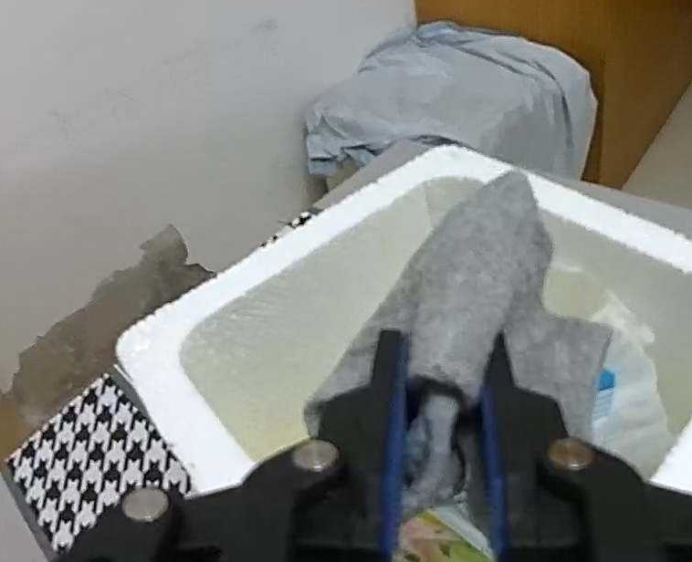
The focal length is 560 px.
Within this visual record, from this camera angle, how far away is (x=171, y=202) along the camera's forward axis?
1192 mm

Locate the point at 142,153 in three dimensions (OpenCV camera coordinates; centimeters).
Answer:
(-43.1, -25.0, 109.4)

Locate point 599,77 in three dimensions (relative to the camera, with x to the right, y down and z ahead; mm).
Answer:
(635, -511, 1242)

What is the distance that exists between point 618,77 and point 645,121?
0.462 m

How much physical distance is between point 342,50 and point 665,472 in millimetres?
1411

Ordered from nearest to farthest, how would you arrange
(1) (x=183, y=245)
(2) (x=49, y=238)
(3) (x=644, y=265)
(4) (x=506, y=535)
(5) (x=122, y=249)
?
(4) (x=506, y=535)
(3) (x=644, y=265)
(2) (x=49, y=238)
(5) (x=122, y=249)
(1) (x=183, y=245)

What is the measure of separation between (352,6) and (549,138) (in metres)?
0.615

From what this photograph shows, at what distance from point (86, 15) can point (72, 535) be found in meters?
0.920

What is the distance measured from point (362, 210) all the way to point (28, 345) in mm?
1080

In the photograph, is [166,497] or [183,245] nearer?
[166,497]

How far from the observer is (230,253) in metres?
1.364

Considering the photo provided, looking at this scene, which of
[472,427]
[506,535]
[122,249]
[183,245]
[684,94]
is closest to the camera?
[506,535]

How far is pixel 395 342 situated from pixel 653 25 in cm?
181.5

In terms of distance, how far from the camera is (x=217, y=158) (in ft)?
4.041

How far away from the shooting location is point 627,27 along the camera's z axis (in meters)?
1.258

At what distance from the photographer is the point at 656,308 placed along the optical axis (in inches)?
7.03

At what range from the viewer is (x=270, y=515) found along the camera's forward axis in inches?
2.78

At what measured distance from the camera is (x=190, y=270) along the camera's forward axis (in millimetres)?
1286

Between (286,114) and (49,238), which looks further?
(286,114)

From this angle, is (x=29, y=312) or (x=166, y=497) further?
(x=29, y=312)

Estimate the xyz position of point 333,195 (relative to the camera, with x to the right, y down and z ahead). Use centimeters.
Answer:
(-1.3, -8.3, 54.7)

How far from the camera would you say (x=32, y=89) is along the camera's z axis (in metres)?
0.873

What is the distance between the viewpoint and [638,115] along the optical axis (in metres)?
1.560
